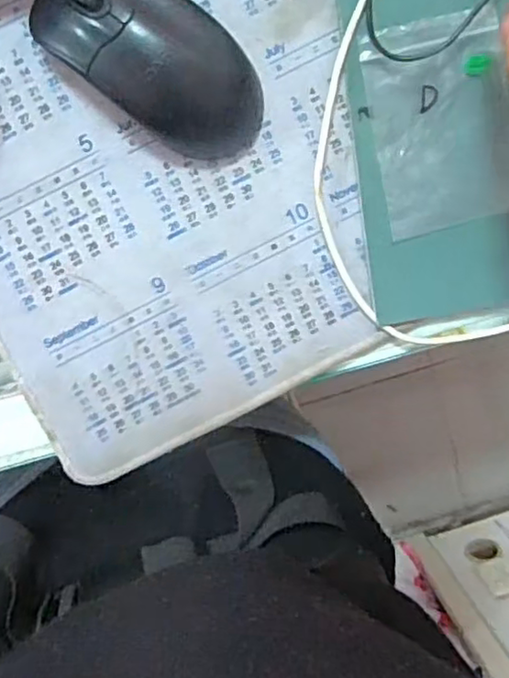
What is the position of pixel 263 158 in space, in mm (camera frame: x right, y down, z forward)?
(5, -90, 299)

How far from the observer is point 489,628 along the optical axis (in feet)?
3.786

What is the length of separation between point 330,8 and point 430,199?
0.106 m

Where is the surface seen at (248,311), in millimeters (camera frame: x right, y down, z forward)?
(-4, -15, 320)

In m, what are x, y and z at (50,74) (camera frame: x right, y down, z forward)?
(-0.096, -0.125, 0.275)

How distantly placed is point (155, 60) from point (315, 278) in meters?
0.133

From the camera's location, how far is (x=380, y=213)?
12.14 inches

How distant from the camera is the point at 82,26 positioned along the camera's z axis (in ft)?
0.812

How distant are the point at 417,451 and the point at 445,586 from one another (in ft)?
0.902

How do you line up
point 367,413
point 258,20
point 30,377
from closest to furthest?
point 258,20 → point 30,377 → point 367,413

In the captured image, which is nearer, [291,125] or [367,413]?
[291,125]

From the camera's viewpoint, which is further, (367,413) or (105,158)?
(367,413)

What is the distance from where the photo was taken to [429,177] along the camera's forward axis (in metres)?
0.311

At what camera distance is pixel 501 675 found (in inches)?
44.15

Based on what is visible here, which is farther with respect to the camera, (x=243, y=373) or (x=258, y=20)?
(x=243, y=373)

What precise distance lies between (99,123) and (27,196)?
50 mm

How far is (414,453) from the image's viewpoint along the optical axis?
1.423 meters

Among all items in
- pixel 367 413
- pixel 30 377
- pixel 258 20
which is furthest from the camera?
pixel 367 413

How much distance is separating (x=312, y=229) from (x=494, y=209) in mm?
93

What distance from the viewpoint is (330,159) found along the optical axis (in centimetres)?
30.3

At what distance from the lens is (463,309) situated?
13.29 inches

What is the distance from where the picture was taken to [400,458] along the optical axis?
144.0 centimetres

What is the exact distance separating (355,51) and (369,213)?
0.257 feet
